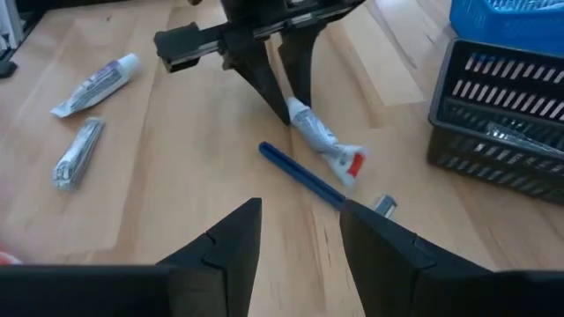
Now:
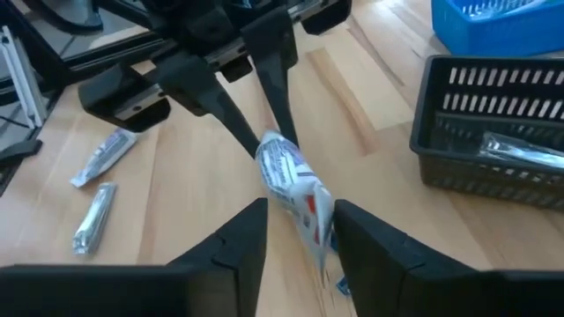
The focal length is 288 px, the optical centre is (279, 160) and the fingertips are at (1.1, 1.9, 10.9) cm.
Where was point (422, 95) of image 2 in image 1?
[442, 74]
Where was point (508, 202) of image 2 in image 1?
[503, 189]
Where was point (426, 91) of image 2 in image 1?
[446, 70]
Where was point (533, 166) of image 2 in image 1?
[543, 152]
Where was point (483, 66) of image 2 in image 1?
[502, 56]
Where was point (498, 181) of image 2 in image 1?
[501, 166]
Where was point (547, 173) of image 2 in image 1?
[554, 161]
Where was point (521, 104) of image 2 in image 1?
[527, 100]
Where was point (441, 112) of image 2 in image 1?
[450, 97]
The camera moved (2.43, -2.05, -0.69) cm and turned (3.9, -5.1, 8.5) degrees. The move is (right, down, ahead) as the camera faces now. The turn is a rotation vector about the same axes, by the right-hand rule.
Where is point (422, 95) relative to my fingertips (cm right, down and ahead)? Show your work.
Same point in image 1: (442, 74)
Lens distortion: small
Corrected for the turn = (442, 74) rotated by (-3.9, 5.1, -8.5) degrees = (460, 65)
Parallax in x = 460 - 422 = 38 px
Pixels from centre = 460 - 279 = 181 px
Depth = (focal length · move right - pixels from centre · move ahead) / parallax = (288 · 2.43 - 181 · (-0.69)) / 38 = (699.84 - (-124.89)) / 38 = 824.73 / 38 = 21.7 cm
Right of the camera ≈ 10.9 cm
Down from the camera ≈ -5.0 cm
Offset = (right, down, depth) - fingertips = (10.9, -5.0, 21.7) - (1.1, 1.9, 10.9) = (9.8, -6.9, 10.8) cm
Would closing now pinch that exact spot? no
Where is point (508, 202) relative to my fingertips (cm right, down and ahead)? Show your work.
Same point in image 1: (503, 189)
Lens distortion: small
Corrected for the turn = (503, 189) rotated by (-3.9, 5.1, -8.5) degrees = (552, 174)
Parallax in x = 552 - 508 = 44 px
Pixels from centre = 552 - 279 = 273 px
Depth = (focal length · move right - pixels from centre · move ahead) / parallax = (288 · 2.43 - 273 · (-0.69)) / 44 = (699.84 - (-188.37)) / 44 = 888.21 / 44 = 20.2 cm
Right of the camera ≈ 16.3 cm
Down from the camera ≈ 3.0 cm
Offset = (right, down, depth) - fingertips = (16.3, 3.0, 20.2) - (1.1, 1.9, 10.9) = (15.2, 1.1, 9.3) cm
Would closing now pinch that exact spot? no
